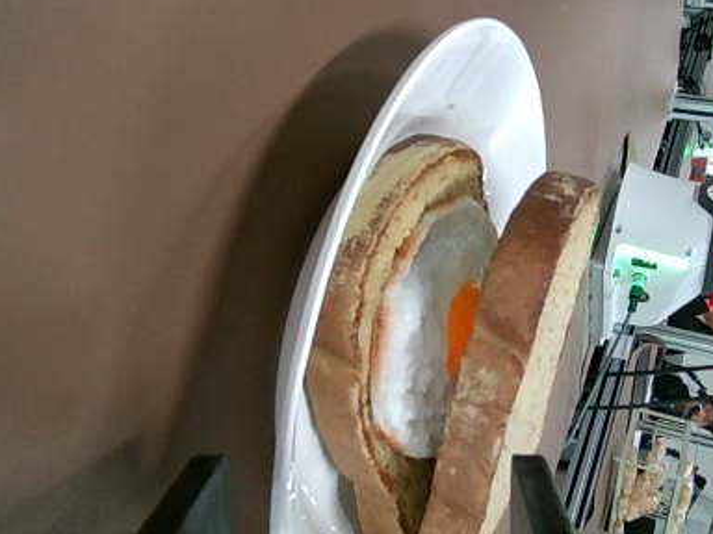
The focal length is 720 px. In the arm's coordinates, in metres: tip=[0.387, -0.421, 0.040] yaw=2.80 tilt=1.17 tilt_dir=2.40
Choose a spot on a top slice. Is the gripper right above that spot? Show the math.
Top slice: at (492, 412)
Going straight down, the gripper lands at: (203, 430)
Error right in the picture ≈ 0.051 m
Error up in the picture ≈ -0.014 m (as if seen from straight overhead; perspective puts the point's pixel above the landing spot)
Picture right, in the arm's axes = (cos(yaw), sin(yaw)) = (cos(2.80), sin(2.80)) = (-0.942, 0.335)
Picture up, in the arm's axes = (-sin(yaw), cos(yaw)) = (-0.335, -0.942)
Move = error right * picture right + error up * picture up = 0.051 * (-0.942, 0.335) + (-0.014) * (-0.335, -0.942) = (-0.043, 0.030) m
New position = tip + move = (0.387, -0.421) + (-0.043, 0.030) = (0.344, -0.391) m
Length of the move = sqrt((-0.043)^2 + 0.030^2) = 0.052 m
Lined up (within 0.02 m)? 0.052 >= 0.02, so no
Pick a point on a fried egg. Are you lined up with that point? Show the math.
Fried egg: at (427, 338)
Going straight down, the gripper lands at: (203, 430)
Error right in the picture ≈ 0.068 m
Error up in the picture ≈ -0.008 m (as if seen from straight overhead; perspective puts the point's pixel above the landing spot)
Picture right, in the arm's axes = (cos(yaw), sin(yaw)) = (cos(2.80), sin(2.80)) = (-0.942, 0.335)
Picture up, in the arm's axes = (-sin(yaw), cos(yaw)) = (-0.335, -0.942)
Move = error right * picture right + error up * picture up = 0.068 * (-0.942, 0.335) + (-0.008) * (-0.335, -0.942) = (-0.061, 0.030) m
New position = tip + move = (0.387, -0.421) + (-0.061, 0.030) = (0.326, -0.391) m
Length of the move = sqrt((-0.061)^2 + 0.030^2) = 0.068 m
Lined up (within 0.02 m)? 0.068 >= 0.02, so no
